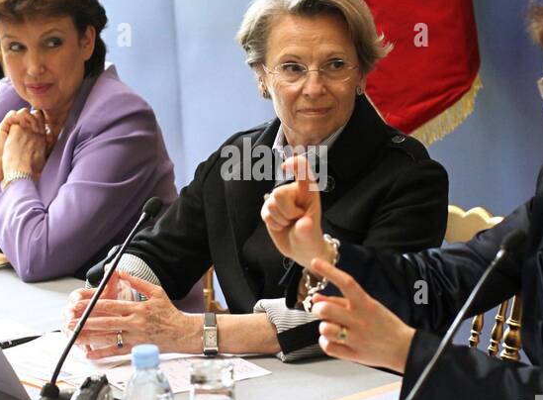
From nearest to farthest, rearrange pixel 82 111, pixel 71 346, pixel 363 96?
pixel 71 346 → pixel 363 96 → pixel 82 111

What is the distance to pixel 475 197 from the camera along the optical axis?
11.4ft

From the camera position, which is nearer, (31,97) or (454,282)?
(454,282)

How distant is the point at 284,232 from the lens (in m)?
2.19

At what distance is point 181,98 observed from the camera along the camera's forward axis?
4355 millimetres

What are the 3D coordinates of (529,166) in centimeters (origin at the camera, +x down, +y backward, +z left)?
(-8, -331, -62)

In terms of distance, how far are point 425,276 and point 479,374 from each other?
1.65 ft

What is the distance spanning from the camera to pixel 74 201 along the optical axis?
286 centimetres

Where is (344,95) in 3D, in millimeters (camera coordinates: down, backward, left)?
(-190, -2509, -133)

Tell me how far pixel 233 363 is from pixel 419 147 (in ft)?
1.94

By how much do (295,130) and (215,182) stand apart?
0.21m

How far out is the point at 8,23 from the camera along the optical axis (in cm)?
302

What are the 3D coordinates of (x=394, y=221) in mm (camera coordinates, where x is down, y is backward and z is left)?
(38, -2462, -220)

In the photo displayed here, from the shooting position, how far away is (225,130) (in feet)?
13.8

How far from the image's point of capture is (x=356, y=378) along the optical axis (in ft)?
7.13

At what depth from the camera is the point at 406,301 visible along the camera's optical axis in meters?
2.29

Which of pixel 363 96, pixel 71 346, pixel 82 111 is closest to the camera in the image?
pixel 71 346

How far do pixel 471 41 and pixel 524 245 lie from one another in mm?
1454

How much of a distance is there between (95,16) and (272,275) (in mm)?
875

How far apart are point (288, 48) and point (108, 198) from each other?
60 centimetres

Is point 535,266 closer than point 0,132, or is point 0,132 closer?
point 535,266

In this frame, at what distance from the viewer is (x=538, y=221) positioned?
2200 millimetres

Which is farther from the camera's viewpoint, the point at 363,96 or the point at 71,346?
the point at 363,96
